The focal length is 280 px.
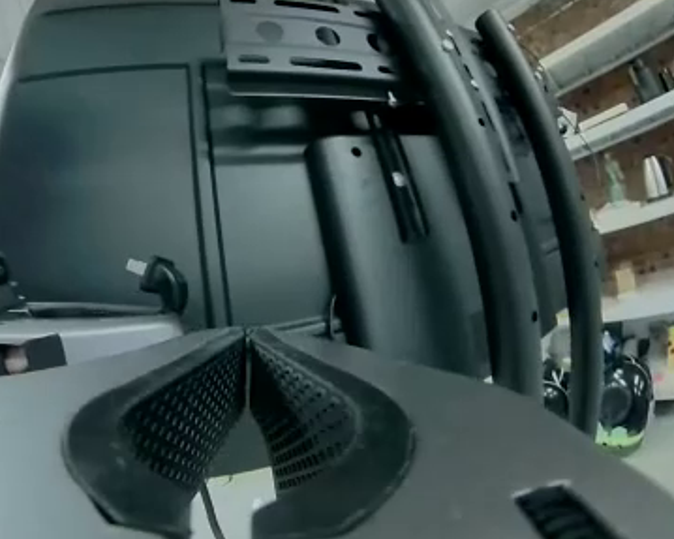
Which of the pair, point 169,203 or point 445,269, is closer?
point 169,203

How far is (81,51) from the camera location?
183mm

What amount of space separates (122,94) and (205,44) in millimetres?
136

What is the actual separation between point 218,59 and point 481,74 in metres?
0.374

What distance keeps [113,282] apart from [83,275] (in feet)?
0.098

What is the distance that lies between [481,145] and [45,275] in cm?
42.0

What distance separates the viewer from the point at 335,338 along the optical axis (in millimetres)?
296

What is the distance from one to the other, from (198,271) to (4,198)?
0.219 metres

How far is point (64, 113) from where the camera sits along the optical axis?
0.180 metres

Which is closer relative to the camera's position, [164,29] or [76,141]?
[76,141]

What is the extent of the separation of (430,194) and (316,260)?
156mm

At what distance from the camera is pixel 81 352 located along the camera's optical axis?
9.2cm

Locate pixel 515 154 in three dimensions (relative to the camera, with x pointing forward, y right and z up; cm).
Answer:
(35.1, 24.5, 13.4)

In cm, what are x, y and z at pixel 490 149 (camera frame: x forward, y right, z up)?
(24.8, 14.8, 10.1)

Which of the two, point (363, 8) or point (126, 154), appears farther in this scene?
point (363, 8)

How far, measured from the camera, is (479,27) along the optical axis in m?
0.351

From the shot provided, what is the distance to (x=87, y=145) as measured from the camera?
195 mm

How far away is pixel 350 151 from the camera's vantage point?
0.297 meters

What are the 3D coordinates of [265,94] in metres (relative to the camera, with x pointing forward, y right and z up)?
(0.225, -0.060, 0.161)

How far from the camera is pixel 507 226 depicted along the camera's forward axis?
0.818 ft

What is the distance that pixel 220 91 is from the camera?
0.267 meters
